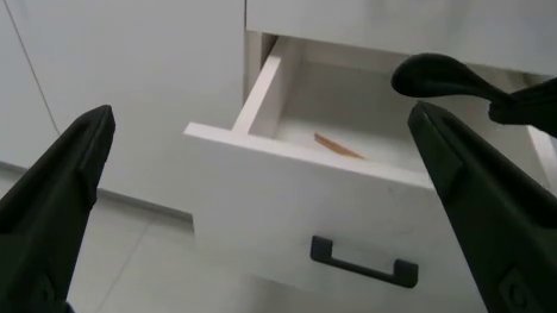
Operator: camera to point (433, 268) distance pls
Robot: 39 cm
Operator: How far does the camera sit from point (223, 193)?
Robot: 39 cm
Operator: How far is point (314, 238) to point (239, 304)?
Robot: 41 cm
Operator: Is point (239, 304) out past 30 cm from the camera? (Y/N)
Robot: Y
